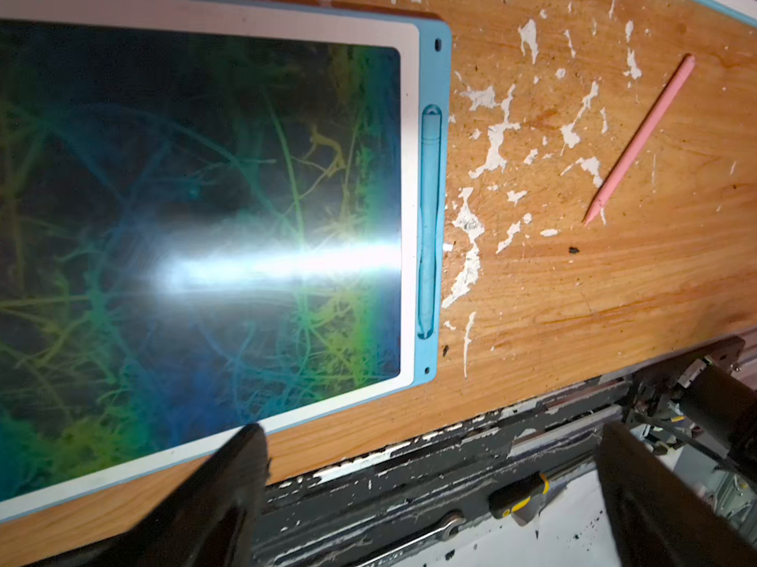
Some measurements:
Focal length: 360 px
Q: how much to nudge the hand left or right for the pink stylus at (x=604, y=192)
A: From here, 115 mm to the right.
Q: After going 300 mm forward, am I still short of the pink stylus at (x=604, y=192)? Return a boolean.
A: False
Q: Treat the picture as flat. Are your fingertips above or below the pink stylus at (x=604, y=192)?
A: The fingertips appear below the pink stylus at (x=604, y=192) in the picture.
